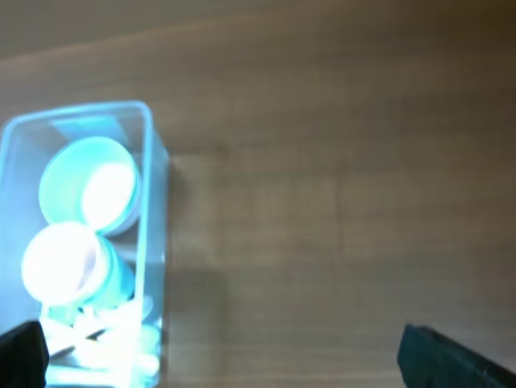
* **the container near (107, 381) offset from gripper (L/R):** left: 141 mm
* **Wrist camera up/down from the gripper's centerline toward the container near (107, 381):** down
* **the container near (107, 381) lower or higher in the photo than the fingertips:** lower
